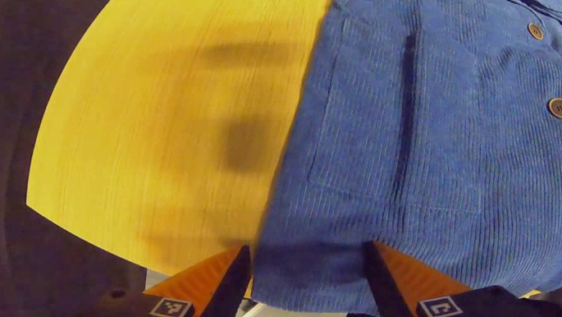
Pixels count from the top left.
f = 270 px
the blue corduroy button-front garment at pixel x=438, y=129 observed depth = 14.5 cm
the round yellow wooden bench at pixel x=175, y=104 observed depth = 18.5 cm
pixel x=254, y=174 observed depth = 16.6 cm
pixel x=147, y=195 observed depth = 17.6 cm
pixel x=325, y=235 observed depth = 14.7 cm
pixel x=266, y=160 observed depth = 16.6 cm
